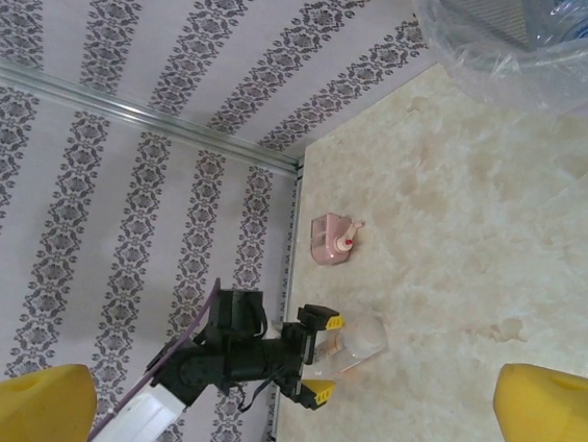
How far from the camera would you say the spot at column 225, row 187 is (centimetres)? Answer in a sentence.

It's roughly 99.7 cm from the lens.

From where this photo was taken, how far away is the spot at column 444, row 409 (centimetres)? Tell me briefly.

Somewhere near 51.3 cm.

What's nearer the camera in this picture, the spot at column 496, row 163 or the spot at column 519, row 349? Tell me briefly.

The spot at column 519, row 349, it seems.

Report the point-to-point distance between the spot at column 519, row 349 and the spot at column 496, row 163. Give it in centimetres. Tell me briefly.

Roughly 23.4 cm.

